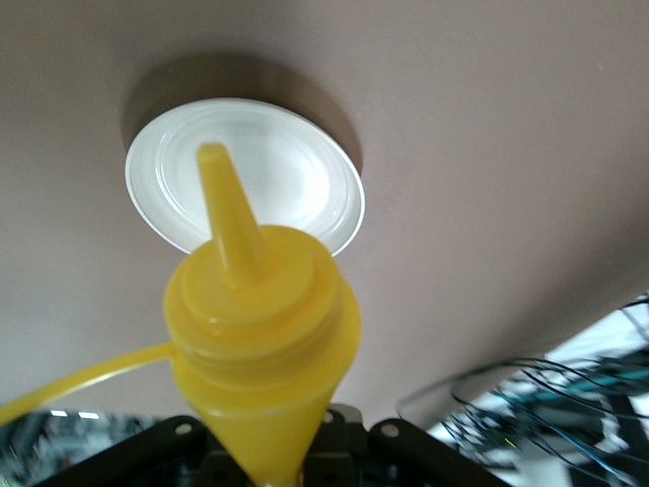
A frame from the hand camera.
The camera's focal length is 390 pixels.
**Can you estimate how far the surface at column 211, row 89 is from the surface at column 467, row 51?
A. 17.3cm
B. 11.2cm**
A.

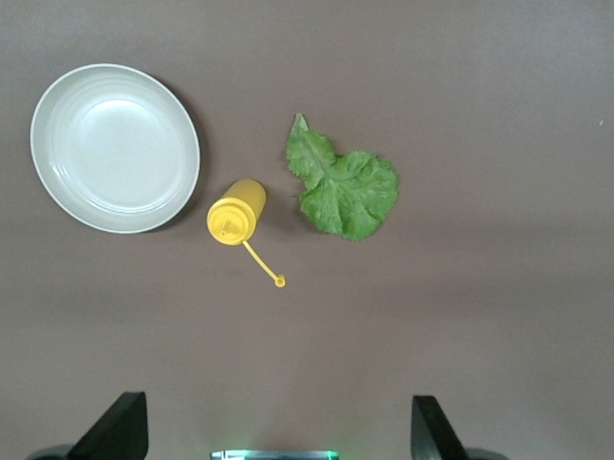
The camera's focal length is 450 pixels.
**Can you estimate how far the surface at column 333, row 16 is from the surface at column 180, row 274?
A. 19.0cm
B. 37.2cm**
B.

